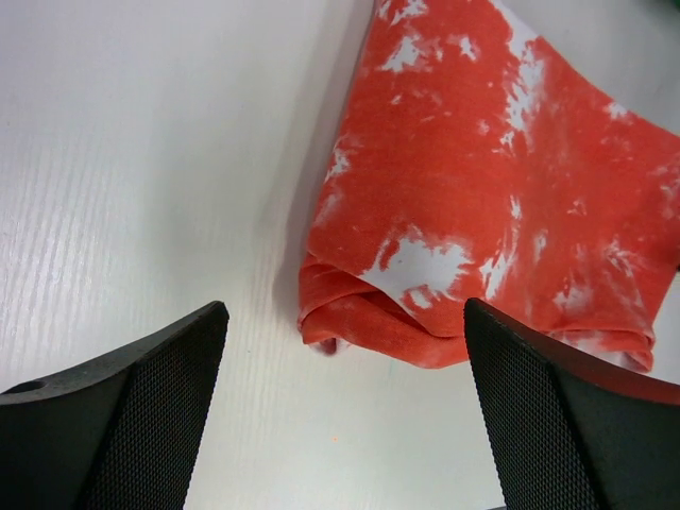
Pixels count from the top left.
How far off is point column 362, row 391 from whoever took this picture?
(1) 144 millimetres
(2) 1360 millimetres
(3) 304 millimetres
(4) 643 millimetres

3

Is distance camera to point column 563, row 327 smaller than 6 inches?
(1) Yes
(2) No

2

